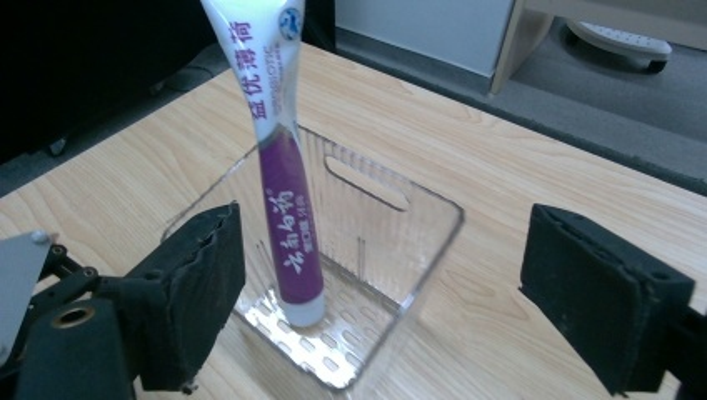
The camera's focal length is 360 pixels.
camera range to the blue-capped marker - Can't see any blue-capped marker.
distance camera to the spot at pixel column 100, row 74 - 1255 millimeters.
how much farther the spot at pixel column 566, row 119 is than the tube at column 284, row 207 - 1087 millimeters.
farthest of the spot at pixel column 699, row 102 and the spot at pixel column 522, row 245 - The spot at pixel column 699, row 102.
